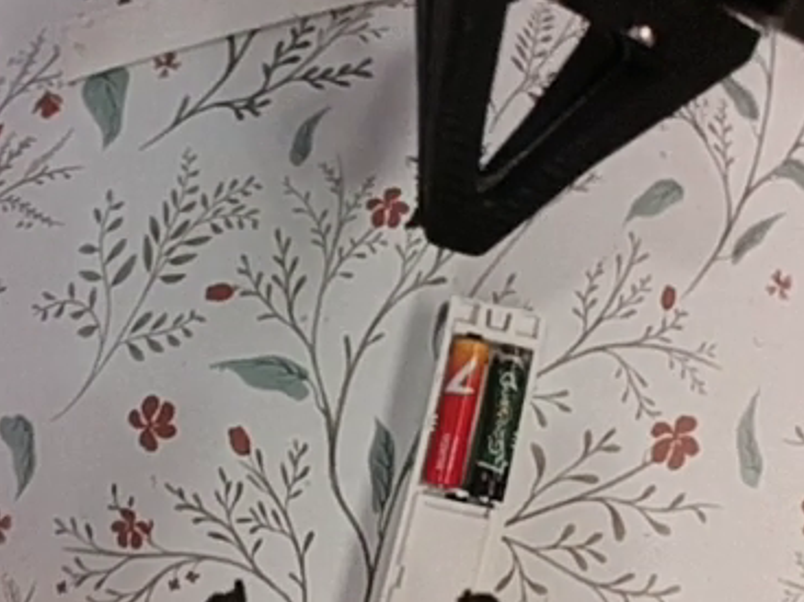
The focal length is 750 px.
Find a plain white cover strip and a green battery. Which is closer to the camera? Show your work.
Plain white cover strip: at (174, 20), depth: about 27.5 cm
Green battery: at (504, 388), depth: about 20.7 cm
Comparison: 20.7 < 27.5
Closer to the camera: green battery
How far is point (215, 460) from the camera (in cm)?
22.6
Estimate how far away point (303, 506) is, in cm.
22.1
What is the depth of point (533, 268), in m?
0.241
